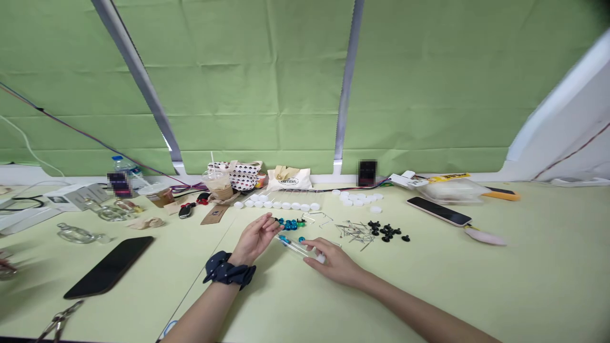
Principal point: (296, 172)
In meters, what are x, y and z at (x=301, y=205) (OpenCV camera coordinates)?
(0.018, 0.162, 0.554)

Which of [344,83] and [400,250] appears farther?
[344,83]

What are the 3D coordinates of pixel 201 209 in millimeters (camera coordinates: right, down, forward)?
(-370, 191, 590)

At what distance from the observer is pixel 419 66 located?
461 mm

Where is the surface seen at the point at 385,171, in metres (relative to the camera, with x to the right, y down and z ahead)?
(0.401, -0.006, 0.683)

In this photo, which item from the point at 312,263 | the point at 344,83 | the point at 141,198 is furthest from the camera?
the point at 141,198

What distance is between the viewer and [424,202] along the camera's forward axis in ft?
1.895

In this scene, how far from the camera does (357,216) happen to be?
0.514 m

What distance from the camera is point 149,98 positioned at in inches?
23.31

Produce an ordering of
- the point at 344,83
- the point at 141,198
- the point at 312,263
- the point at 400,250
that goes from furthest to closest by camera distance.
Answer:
the point at 141,198 > the point at 344,83 > the point at 400,250 > the point at 312,263

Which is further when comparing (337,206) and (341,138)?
(341,138)

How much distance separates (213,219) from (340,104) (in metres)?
0.738

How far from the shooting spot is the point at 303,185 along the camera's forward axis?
0.684m

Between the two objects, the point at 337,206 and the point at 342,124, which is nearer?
the point at 337,206

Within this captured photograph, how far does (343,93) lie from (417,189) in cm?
59.7

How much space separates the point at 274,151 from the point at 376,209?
19.91 inches

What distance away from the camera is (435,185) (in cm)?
57.7

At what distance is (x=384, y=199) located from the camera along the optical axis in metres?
0.602

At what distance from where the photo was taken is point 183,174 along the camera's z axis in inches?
30.30

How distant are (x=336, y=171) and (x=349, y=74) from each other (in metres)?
0.483

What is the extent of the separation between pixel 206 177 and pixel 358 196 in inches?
23.23

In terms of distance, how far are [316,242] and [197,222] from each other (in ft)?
1.401

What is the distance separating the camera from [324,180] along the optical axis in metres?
0.698
